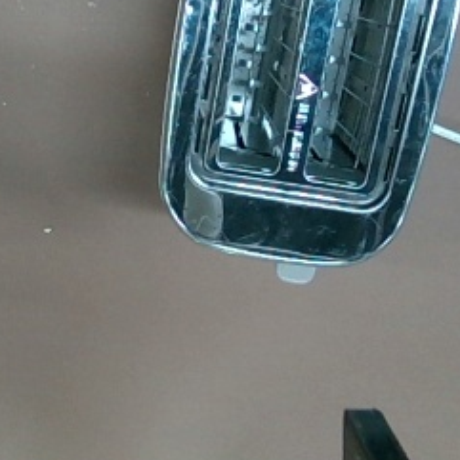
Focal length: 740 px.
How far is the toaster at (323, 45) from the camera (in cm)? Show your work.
Real size ≈ 15.6 cm
Edge pixels: (175, 23), (447, 64)
Size in pixels = √((447 - 175)² + (64 - 23)²) = 275 px
Depth = focal length × real size / size in pixels = 740 × 15.6 / 275 = 42.0 cm
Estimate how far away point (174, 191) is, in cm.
44.2
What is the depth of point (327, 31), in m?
0.41
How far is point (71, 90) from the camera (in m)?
0.61
